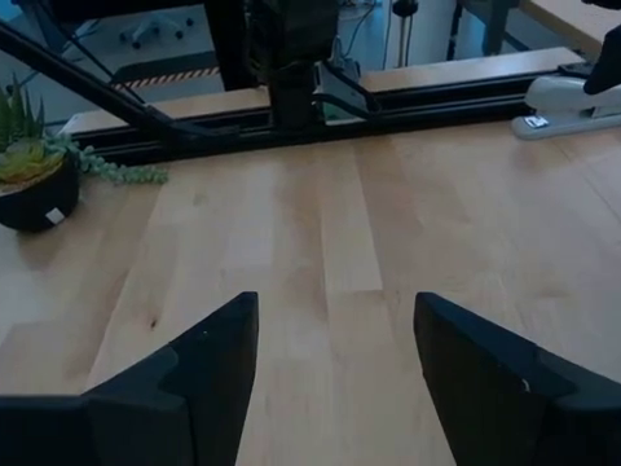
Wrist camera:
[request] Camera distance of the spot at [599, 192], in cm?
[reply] The camera sees the spot at [599, 192] at a depth of 37.1cm.
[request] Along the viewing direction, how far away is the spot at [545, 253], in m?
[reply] The estimated depth of the spot at [545, 253] from the camera is 0.327m.
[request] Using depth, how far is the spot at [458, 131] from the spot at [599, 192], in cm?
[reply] The real-world distance between the spot at [458, 131] and the spot at [599, 192] is approximately 15.5cm.
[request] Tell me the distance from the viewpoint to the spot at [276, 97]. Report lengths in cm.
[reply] From the viewpoint of this photo, the spot at [276, 97] is 46.5cm away.
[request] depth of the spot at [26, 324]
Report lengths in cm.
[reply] The spot at [26, 324] sits 33.4cm from the camera.
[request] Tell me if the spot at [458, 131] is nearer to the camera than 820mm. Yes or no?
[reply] yes
